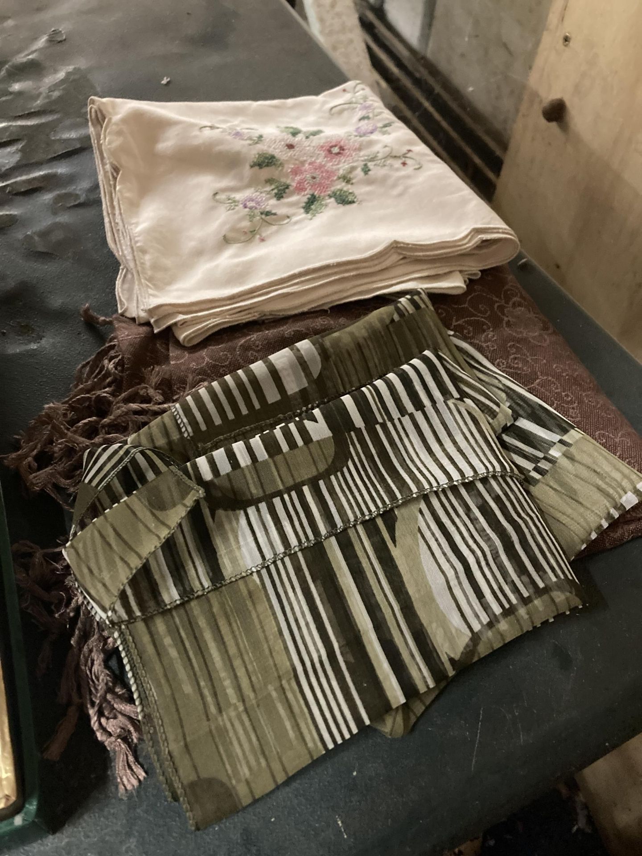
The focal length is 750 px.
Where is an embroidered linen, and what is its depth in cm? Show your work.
Position in the image: (277, 208)
Endpoints: (103, 201), (513, 235)
Size in pixels = sqrt((513 - 103)^2 + (235 - 201)^2) = 411 px
True size: about 28.0 cm
Distance from the camera = focal length * true size / size in pixels = 750 * 28.0 / 411 = 51.1 cm
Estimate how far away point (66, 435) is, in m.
0.43
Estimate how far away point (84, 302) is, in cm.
51.3
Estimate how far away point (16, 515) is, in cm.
42.0
